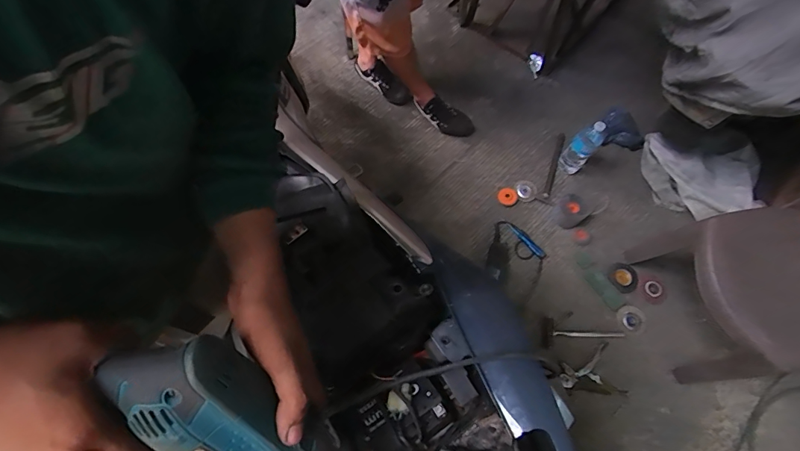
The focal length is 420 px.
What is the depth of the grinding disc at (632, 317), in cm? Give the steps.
Edges: (616, 319), (646, 319)
True size ≈ 9.6 cm
Size in pixels = 646 − 616 = 30 px
Depth = focal length × true size ÷ size in pixels = 420 × 9.6 ÷ 30 = 134.4 cm
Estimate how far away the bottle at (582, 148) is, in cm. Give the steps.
Edges: (604, 122), (562, 170)
True size ≈ 22.0 cm
Size in pixels = √((604 − 562)² + (170 − 122)²) = 64 px
Depth = focal length × true size ÷ size in pixels = 420 × 22.0 ÷ 64 = 144.4 cm
